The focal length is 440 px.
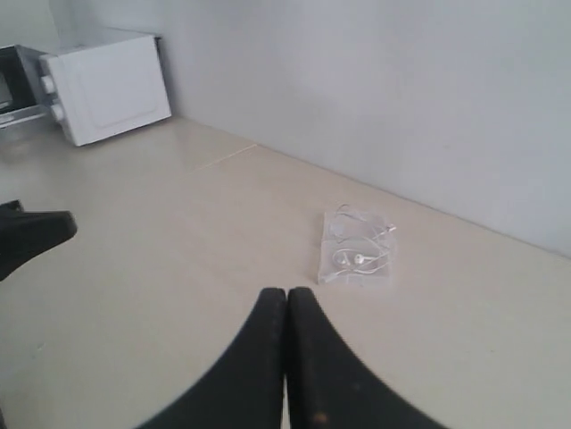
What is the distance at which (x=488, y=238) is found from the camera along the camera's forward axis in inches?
28.41

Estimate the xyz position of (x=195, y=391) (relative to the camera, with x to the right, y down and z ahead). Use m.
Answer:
(-0.014, 0.031, 0.071)

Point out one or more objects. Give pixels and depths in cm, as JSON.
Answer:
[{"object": "white microwave", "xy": [109, 84], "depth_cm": 126.5}]

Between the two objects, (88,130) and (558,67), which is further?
(88,130)

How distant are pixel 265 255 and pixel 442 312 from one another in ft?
0.954

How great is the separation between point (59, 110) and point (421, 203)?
99.4cm

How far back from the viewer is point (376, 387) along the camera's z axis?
73 mm

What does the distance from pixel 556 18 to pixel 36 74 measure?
4.537 feet

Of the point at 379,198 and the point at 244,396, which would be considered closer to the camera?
the point at 244,396

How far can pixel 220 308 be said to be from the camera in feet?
2.106

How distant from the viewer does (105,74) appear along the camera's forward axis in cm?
125.1

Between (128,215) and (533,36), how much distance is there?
29.80 inches

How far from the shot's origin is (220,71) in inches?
45.44

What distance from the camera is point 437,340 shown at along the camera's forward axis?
55.7 cm

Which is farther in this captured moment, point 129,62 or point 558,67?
point 129,62

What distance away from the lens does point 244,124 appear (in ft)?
3.851

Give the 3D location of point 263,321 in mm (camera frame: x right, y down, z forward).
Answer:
(-4, 27, 95)

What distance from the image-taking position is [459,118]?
69.9 cm
